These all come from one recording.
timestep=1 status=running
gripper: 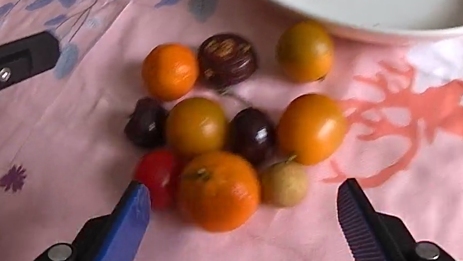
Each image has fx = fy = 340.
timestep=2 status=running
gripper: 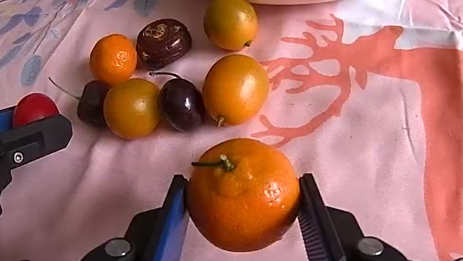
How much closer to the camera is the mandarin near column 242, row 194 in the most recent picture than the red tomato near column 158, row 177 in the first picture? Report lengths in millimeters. 64 mm
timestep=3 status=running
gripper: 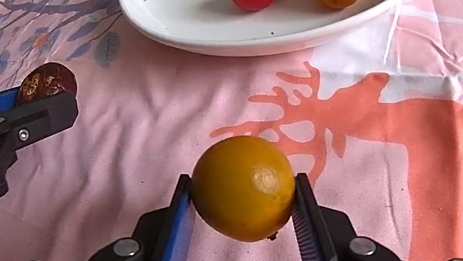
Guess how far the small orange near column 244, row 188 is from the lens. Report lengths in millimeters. 102 mm
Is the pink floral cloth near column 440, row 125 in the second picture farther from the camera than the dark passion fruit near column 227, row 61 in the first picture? No
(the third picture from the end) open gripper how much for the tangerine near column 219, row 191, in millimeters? 41 mm
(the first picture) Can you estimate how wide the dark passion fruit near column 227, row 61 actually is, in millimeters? 39 mm
